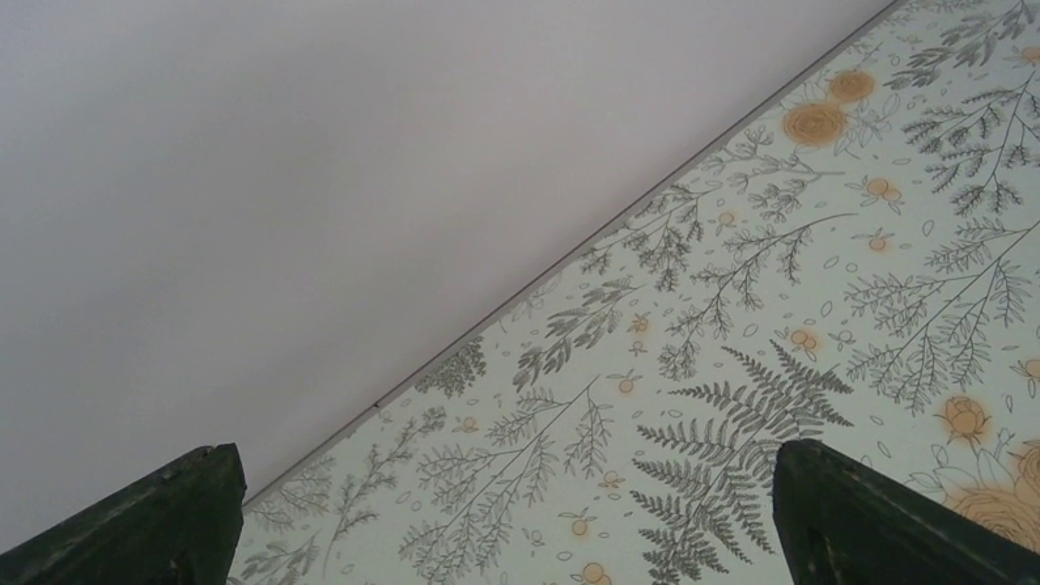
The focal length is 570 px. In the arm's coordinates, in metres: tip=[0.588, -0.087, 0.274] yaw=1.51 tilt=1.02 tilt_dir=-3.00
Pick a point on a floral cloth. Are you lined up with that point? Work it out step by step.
Floral cloth: pixel (809, 300)
Where the gripper would land if it went straight down: (658, 568)
Error right in the image ≈ 0.112 m
Error up in the image ≈ 0.142 m
Image right, in the arm's axes = (cos(yaw), sin(yaw)) = (cos(1.51), sin(1.51)) = (0.061, 0.998)
Image up, in the arm's axes = (-sin(yaw), cos(yaw)) = (-0.998, 0.061)
Move = error right · image right + error up · image up = 0.112 · (0.061, 0.998) + 0.142 · (-0.998, 0.061) = (-0.135, 0.120) m
Target = tip + move = (0.588, -0.087) + (-0.135, 0.120) = (0.453, 0.033) m
Length of the move = √((-0.135)² + 0.120²) = 0.181 m
Lined up (within 0.02 m)? 0.181 ≥ 0.02, so no
